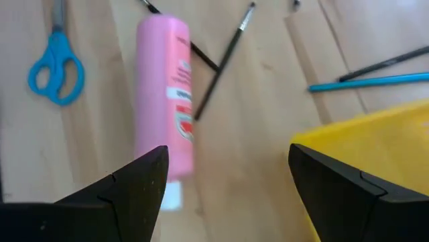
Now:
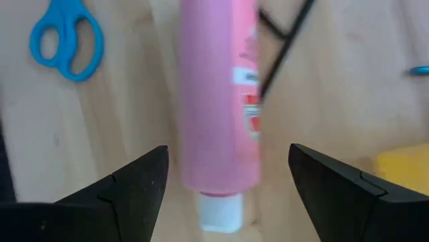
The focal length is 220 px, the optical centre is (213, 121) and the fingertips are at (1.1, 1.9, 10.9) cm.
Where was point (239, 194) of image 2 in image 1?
[178, 182]
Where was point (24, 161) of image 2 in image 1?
[14, 170]
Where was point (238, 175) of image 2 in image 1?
[174, 162]
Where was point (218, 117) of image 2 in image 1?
[158, 122]
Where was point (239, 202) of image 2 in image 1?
[178, 187]
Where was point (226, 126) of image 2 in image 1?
[164, 128]
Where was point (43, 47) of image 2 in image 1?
[38, 81]
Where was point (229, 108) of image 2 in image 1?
[165, 115]
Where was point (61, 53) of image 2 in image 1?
[51, 84]
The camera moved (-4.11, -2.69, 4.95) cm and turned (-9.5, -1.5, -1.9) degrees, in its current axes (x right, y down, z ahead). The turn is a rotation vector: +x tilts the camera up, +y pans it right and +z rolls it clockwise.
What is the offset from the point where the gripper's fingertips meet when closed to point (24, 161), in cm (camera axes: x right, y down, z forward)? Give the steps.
Match in image 1: (14, 170)
Lens distortion: small
With the camera's turn undone = (14, 170) rotated by (9.5, 1.5, 1.9) degrees = (27, 126)
Shift in y = 126 − 161 = -35 px
Pixels from centre = 126 − 121 = 5 px
Depth = (focal length × move down − pixels from centre × move ahead) ÷ shift = (220 × (-2.69) − 5 × 4.95) ÷ (-35) = (-591.8 − 24.75) ÷ (-35) = -616.55 ÷ (-35) = 17.6 cm
Right of the camera ≈ -15.4 cm
Down from the camera ≈ 3.3 cm
Offset = (right, down, depth) − fingertips = (-15.4, 3.3, 17.6) − (1.1, 1.9, 10.9) = (-16.5, 1.4, 6.7) cm
Between the fingers? no
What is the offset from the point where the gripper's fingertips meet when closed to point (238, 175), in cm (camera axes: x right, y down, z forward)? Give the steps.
Match in image 1: (174, 162)
Lens distortion: small
With the camera's turn undone = (174, 162) rotated by (9.5, 1.5, 1.9) degrees = (180, 124)
Shift in x = 180 − 238 = -58 px
Pixels from centre = 180 − 213 = -33 px
Depth = (focal length × move right − pixels from centre × move ahead) ÷ shift = (220 × (-4.11) − (-33) × 4.95) ÷ (-58) = (-904.2 − (-163.35)) ÷ (-58) = -740.85 ÷ (-58) = 12.8 cm
Right of the camera = (x − centre x) × depth ÷ focal length = (238 − 213) × 12.8 ÷ 220 = 1.5 cm
Down from the camera = (y − centre y) × depth ÷ focal length = (175 − 121) × 12.8 ÷ 220 = 3.1 cm
Offset = (right, down, depth) − fingertips = (1.5, 3.1, 12.8) − (1.1, 1.9, 10.9) = (0.4, 1.2, 1.9) cm
Between the fingers? no
